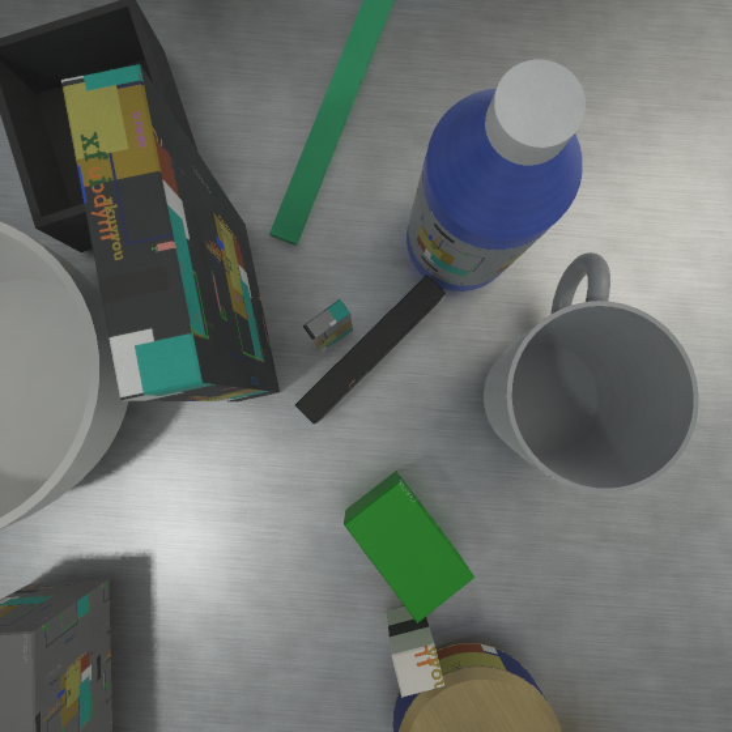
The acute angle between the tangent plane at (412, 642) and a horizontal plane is 89°.
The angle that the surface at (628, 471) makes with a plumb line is 4°.
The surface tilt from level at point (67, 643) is 90°.
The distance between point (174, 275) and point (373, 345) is 13 cm.
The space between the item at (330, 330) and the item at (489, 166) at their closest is 5 cm.
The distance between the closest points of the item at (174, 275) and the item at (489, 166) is 9 cm.
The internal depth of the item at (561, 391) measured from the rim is 8 cm.
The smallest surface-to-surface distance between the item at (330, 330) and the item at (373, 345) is 1 cm.
